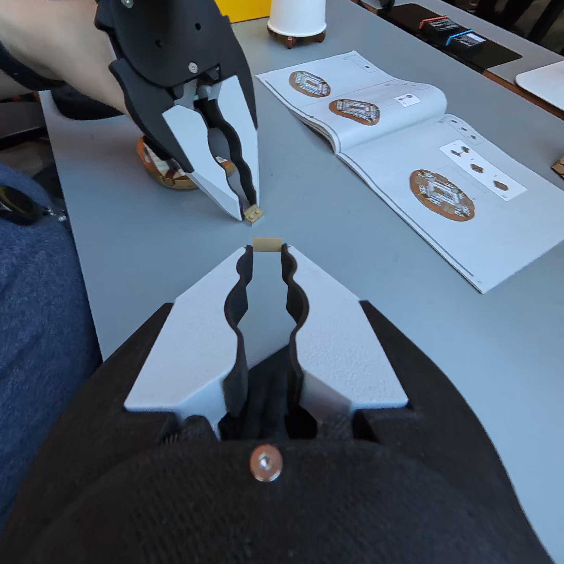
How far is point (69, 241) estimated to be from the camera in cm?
22.8

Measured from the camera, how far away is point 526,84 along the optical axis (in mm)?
396

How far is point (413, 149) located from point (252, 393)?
1.018 feet

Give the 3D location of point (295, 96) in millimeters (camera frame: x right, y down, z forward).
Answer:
(16, -245, 353)

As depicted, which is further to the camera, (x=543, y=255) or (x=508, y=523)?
(x=543, y=255)

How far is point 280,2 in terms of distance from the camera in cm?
38.1

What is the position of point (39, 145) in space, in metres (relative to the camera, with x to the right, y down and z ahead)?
(-0.341, -0.193, 0.362)

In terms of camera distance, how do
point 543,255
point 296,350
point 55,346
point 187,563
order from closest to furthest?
1. point 187,563
2. point 296,350
3. point 55,346
4. point 543,255

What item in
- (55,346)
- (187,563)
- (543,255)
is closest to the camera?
(187,563)

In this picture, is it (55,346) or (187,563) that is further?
(55,346)

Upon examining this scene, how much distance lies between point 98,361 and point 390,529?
0.262m

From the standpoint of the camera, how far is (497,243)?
0.257m

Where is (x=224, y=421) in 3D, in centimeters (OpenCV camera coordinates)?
(-3.5, 8.2, 16.5)

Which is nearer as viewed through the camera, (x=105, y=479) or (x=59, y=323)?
(x=105, y=479)

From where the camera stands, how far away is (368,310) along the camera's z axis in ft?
0.306

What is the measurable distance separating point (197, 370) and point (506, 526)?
2.59 inches

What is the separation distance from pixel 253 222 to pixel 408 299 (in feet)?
0.475

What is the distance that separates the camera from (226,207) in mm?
230

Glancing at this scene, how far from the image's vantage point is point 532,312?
22.6 cm

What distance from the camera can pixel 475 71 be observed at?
41.6 centimetres

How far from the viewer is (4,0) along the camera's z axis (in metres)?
0.168

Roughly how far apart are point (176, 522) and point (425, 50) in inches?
24.64

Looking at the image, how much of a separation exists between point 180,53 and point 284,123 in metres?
0.184
